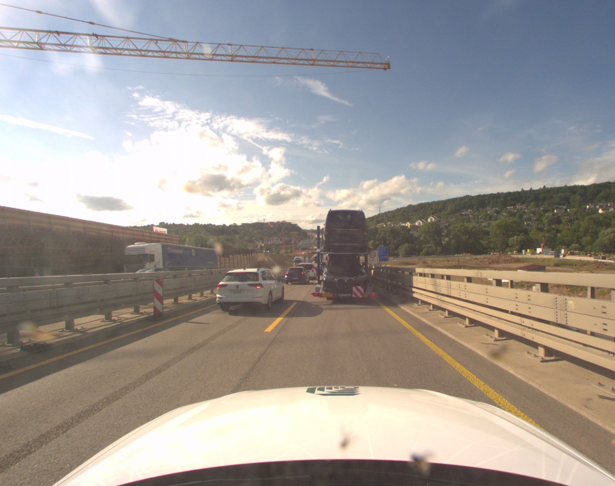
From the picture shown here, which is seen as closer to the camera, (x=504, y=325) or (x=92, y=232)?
(x=504, y=325)

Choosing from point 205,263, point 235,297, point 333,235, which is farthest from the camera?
point 205,263

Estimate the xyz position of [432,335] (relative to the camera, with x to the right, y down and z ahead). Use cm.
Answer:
(272, 198, 671)

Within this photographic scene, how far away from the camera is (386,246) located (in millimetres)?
65271

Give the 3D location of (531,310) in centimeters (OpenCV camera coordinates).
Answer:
(339, 99, 458)

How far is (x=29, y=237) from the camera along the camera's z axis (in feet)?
89.0

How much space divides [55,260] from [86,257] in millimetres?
5508

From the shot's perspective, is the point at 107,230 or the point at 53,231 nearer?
the point at 53,231

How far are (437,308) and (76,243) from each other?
3702 cm

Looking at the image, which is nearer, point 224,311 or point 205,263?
point 224,311

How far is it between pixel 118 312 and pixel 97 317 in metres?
1.04

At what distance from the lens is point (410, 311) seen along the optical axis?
986cm

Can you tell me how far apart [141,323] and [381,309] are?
7.42 m

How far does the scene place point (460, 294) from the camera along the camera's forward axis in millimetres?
7228

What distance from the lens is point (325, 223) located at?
43.1 feet

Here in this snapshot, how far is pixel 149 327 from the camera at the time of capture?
8.42m

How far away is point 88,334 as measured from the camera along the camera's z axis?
7518 millimetres

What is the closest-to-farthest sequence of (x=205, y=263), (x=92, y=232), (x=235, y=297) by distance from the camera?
(x=235, y=297), (x=92, y=232), (x=205, y=263)

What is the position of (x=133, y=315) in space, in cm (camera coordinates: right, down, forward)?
(-533, 221, 1020)

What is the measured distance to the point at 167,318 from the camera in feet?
32.3

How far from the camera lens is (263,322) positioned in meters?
8.66

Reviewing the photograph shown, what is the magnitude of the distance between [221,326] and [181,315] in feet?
8.64

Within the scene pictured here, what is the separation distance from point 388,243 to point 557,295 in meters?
62.7
